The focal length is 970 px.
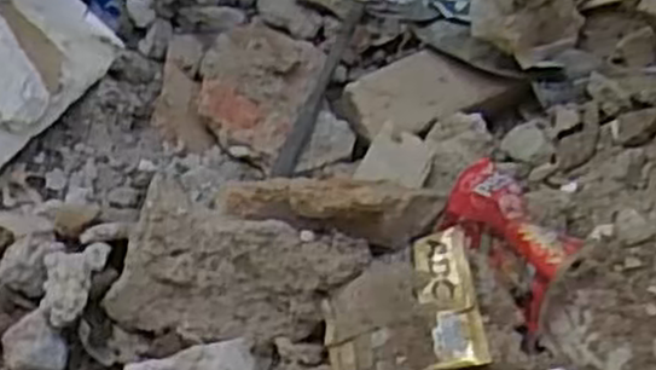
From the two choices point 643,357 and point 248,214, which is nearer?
point 643,357

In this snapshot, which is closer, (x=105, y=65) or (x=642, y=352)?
(x=642, y=352)

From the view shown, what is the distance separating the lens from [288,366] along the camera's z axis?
0.650 m

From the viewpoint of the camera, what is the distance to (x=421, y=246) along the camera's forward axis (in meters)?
0.612

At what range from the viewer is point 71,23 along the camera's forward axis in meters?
0.723

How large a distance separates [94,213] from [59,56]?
0.120m

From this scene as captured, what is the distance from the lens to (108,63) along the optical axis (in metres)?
0.740

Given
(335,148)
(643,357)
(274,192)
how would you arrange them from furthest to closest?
(335,148) > (274,192) > (643,357)

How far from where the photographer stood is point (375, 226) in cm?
62.4

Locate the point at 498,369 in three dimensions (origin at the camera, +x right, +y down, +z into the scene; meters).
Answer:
(0.102, 0.111, 0.589)

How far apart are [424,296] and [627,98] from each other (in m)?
0.249

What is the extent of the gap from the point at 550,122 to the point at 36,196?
1.286 ft

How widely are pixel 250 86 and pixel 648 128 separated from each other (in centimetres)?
30.7

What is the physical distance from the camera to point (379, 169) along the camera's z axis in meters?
0.731

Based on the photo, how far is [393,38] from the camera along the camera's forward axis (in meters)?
0.846

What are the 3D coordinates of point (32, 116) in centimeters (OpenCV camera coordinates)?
(-21.5, -5.0, 70.2)

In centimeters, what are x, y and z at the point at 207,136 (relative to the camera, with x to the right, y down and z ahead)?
(-9.8, -4.0, 78.9)

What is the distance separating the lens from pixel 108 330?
0.665 m

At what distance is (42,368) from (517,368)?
0.985ft

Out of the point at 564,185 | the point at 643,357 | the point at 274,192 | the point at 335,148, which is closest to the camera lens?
the point at 643,357

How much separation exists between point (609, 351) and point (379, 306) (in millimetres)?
139

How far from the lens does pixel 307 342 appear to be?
65.1 centimetres
